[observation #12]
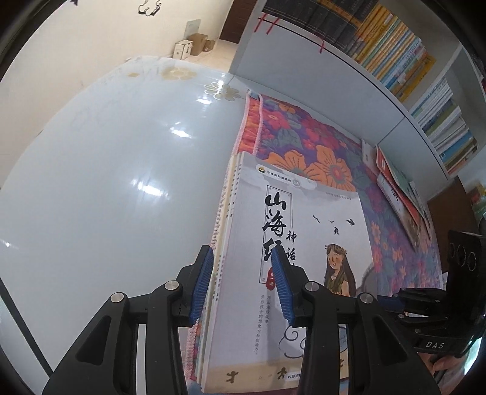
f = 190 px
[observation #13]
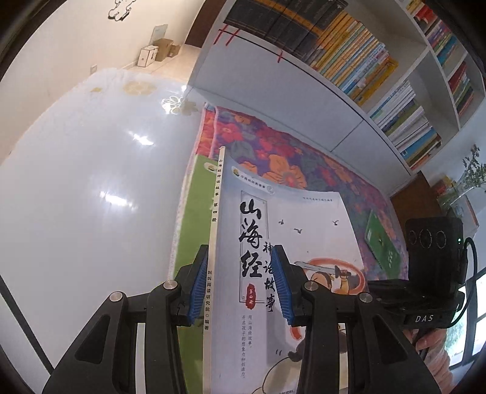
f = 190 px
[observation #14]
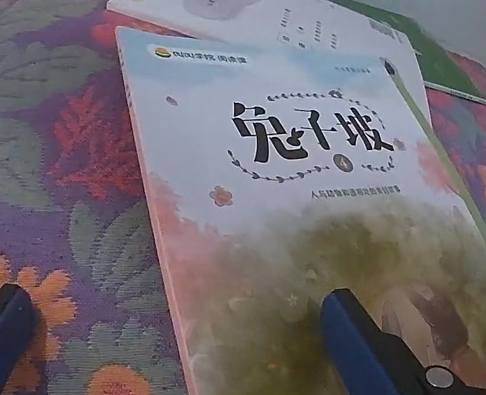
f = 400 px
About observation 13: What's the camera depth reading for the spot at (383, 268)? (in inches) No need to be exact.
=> 14 inches.
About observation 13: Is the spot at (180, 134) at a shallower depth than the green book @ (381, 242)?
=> Yes.
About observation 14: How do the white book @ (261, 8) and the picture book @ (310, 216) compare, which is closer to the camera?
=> The picture book.
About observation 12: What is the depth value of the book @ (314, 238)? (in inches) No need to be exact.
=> 7 inches.
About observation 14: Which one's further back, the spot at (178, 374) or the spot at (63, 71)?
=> The spot at (63, 71).
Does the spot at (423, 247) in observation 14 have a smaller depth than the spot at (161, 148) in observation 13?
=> Yes.
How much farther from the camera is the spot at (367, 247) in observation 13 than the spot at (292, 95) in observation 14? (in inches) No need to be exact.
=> 7 inches.
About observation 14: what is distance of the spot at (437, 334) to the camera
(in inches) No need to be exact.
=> 5 inches.
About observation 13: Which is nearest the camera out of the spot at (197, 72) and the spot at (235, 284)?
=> The spot at (235, 284).
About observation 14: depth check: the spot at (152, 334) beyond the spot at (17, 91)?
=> No.
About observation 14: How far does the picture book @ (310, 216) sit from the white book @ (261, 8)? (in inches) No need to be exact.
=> 7 inches.
